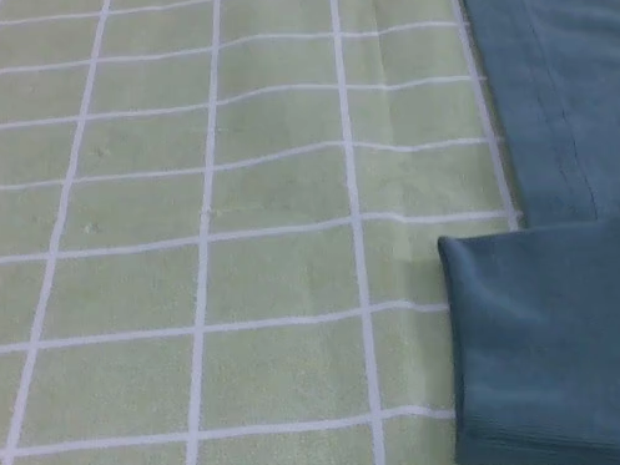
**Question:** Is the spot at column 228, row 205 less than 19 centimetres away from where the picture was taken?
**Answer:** no

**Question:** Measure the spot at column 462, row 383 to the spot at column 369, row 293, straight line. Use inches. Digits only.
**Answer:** 1.8

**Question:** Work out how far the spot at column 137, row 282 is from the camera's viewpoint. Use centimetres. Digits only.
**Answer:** 33.1

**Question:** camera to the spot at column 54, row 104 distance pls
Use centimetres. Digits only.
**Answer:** 41.3

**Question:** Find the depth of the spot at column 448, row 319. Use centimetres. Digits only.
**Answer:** 30.6

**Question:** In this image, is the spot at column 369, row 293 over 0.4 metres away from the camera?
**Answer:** no

